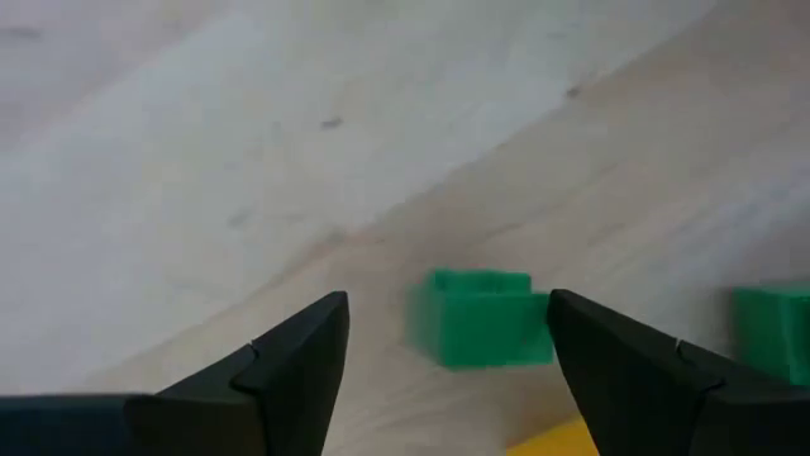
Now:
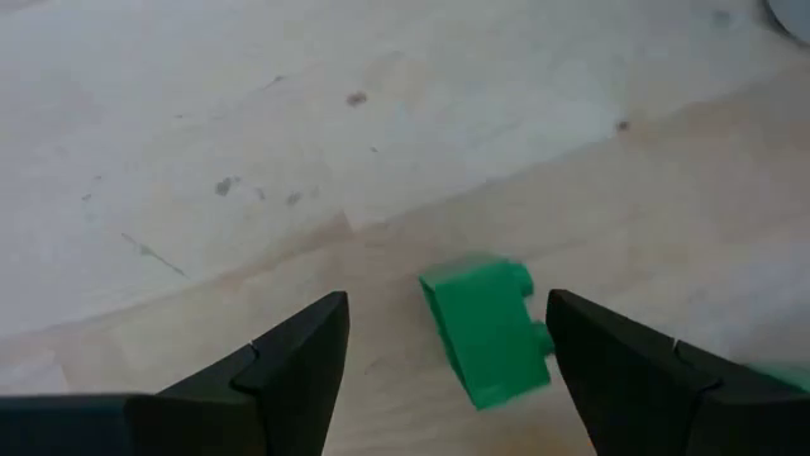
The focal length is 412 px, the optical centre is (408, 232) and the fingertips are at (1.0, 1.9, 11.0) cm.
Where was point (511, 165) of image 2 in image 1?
[478, 148]
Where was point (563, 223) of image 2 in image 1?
[538, 191]
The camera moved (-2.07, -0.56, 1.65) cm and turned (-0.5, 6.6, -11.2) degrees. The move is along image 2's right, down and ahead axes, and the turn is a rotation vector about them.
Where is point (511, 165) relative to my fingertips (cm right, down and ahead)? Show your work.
Match in image 1: (478, 148)
Lens distortion: small
Corrected for the turn = (478, 148) rotated by (0.5, -6.6, 11.2) degrees = (445, 156)
Disparity in x = 445 - 511 = -66 px
Pixels from centre = 445 - 408 = 37 px
Depth = (focal length * move right - pixels from centre * move ahead) / disparity = (412 * (-2.07) - 37 * 1.65) / (-66) = (-852.84 - 61.05) / (-66) = -913.89 / (-66) = 13.8 cm
Right of the camera = (x - centre x) * depth / focal length = (511 - 408) * 13.8 / 412 = 3.5 cm
Down from the camera = (y - centre y) * depth / focal length = (165 - 232) * 13.8 / 412 = -2.2 cm
From the fingertips = (right, down, depth) - fingertips = (3.5, -2.2, 13.8) - (1.0, 1.9, 11.0) = (2.5, -4.1, 2.8) cm
Between the fingers? no
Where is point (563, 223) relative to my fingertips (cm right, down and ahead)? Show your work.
Match in image 1: (538, 191)
Lens distortion: small
Corrected for the turn = (538, 191) rotated by (0.5, -6.6, 11.2) degrees = (493, 209)
Disparity in x = 493 - 563 = -70 px
Pixels from centre = 493 - 408 = 85 px
Depth = (focal length * move right - pixels from centre * move ahead) / disparity = (412 * (-2.07) - 85 * 1.65) / (-70) = (-852.84 - 140.25) / (-70) = -993.09 / (-70) = 14.2 cm
Right of the camera = (x - centre x) * depth / focal length = (563 - 408) * 14.2 / 412 = 5.3 cm
Down from the camera = (y - centre y) * depth / focal length = (223 - 232) * 14.2 / 412 = -0.3 cm
From the fingertips = (right, down, depth) - fingertips = (5.3, -0.3, 14.2) - (1.0, 1.9, 11.0) = (4.3, -2.2, 3.2) cm
Between the fingers? no
